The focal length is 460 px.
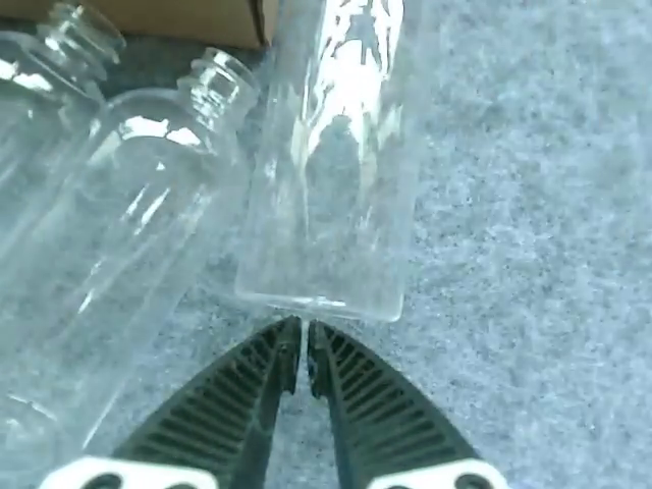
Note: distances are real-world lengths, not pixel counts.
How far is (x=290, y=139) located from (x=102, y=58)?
6.2 cm

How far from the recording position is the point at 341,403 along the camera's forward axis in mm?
94

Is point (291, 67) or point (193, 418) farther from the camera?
point (291, 67)

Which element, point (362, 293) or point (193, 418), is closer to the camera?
point (193, 418)

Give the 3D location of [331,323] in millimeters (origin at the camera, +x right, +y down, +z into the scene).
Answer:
(-2, 23, 136)

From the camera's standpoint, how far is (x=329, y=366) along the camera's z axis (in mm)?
106

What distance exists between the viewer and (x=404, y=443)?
84 mm

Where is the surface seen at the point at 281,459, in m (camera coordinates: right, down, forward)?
(-0.016, 0.060, 0.129)

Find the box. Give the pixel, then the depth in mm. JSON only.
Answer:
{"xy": [162, 16], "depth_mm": 136}

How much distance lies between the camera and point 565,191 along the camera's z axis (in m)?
0.143

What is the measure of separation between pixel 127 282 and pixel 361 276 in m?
0.069

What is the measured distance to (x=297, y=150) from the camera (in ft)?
0.467

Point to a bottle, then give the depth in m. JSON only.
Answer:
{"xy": [336, 154], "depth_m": 0.143}

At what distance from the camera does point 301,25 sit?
0.486ft

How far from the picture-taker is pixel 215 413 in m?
0.090

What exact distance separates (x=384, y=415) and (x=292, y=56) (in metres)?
0.111

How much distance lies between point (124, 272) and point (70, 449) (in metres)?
0.051

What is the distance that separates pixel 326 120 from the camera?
0.473 feet
